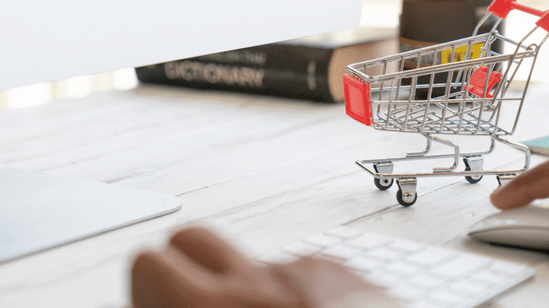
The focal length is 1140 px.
- 200 centimetres — is the black book near (279, 66) closer than that to the camera? Reply YES or NO.
- YES
- 38 centimetres — is the red cart handle near (543, 20) closer than that to the camera? Reply YES or NO.
- NO
- 100 centimetres — is the surface at (8, 230) closer than that to the camera? Reply YES or NO.
- YES
- 80 centimetres — is the shopping cart basket near (448, 96) closer than that to the camera? Reply YES or NO.
- YES
- 20 centimetres — is the keyboard key near (461, 265) closer than that to the camera? Reply YES or NO.
- NO
